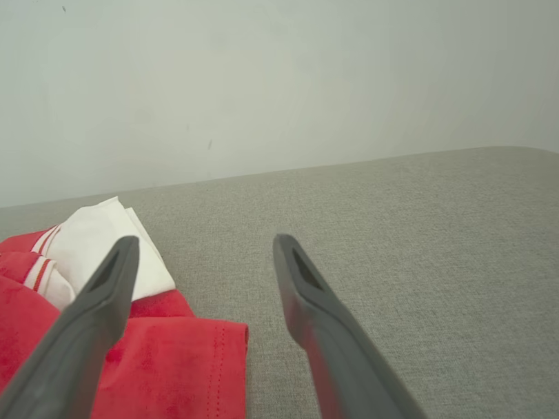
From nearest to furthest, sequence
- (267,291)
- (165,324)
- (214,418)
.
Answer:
1. (214,418)
2. (165,324)
3. (267,291)

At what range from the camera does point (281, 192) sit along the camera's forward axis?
1.191 ft

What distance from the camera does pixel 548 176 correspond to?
1.216 feet

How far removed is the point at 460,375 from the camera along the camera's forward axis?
18.0 cm

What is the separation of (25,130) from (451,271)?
0.63 metres

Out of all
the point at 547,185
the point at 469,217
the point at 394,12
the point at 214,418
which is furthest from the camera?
the point at 394,12

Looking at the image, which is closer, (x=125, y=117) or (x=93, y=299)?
(x=93, y=299)

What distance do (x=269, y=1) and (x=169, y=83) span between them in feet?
0.58

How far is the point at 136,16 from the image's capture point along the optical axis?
464mm

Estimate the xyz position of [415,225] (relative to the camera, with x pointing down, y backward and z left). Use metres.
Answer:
(0.014, -0.294, -0.107)

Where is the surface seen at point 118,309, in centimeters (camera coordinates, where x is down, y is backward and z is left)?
(2.5, -7.8, 4.0)

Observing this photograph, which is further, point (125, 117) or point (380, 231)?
point (125, 117)

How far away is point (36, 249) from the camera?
23.1 centimetres

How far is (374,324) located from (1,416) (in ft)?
0.63

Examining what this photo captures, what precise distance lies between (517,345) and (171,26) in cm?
51.3

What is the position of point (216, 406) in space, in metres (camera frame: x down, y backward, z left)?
(0.087, -0.141, 0.027)

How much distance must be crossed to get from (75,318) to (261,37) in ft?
1.63

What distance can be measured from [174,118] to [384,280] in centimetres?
42.1

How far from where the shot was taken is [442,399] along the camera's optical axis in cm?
17.0

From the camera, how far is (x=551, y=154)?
0.43m

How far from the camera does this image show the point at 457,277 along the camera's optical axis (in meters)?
0.24

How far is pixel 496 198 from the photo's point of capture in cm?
33.1
